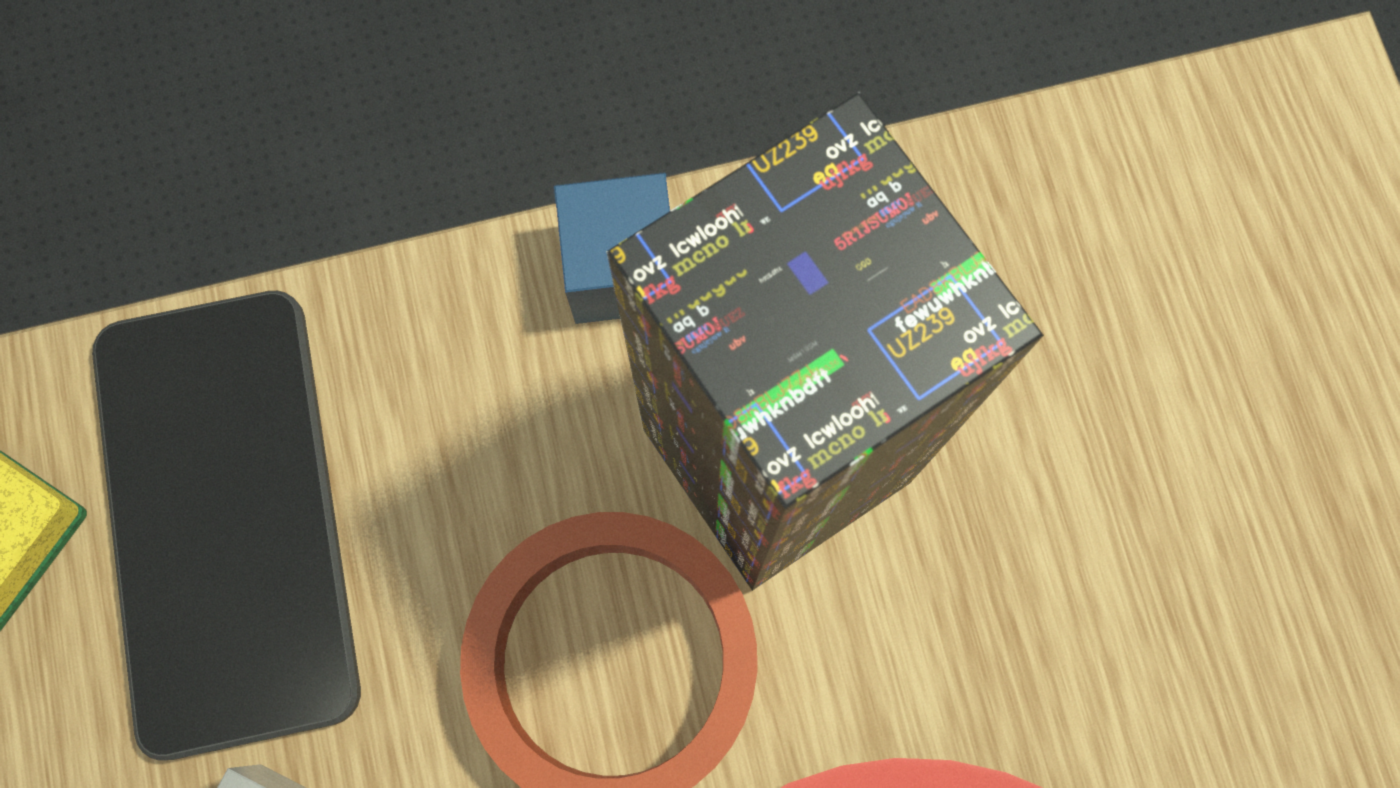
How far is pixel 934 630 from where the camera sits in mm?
465

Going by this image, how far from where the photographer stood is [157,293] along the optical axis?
1.227 m

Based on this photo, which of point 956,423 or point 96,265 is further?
point 96,265

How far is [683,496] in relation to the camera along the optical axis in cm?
47.6

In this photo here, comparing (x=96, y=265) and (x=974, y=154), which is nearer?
(x=974, y=154)

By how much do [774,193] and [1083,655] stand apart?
0.802 ft

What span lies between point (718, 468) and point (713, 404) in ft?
0.199

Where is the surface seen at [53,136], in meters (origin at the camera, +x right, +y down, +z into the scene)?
(-0.614, -0.245, 1.264)

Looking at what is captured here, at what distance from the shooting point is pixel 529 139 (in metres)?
1.262

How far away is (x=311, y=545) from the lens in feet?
1.522

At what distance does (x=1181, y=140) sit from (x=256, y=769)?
0.404 m

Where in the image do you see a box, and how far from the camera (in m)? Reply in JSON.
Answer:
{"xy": [810, 336], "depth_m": 0.289}

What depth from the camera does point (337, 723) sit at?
455 mm

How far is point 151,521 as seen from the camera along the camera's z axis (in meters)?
0.466

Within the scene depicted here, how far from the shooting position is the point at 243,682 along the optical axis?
45.3cm

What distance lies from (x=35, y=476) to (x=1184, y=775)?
16.31 inches

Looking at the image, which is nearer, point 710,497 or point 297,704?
point 710,497

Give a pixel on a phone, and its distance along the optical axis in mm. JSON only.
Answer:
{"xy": [223, 527], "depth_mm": 466}

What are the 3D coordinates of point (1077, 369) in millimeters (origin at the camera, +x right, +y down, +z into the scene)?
(138, -9, 487)
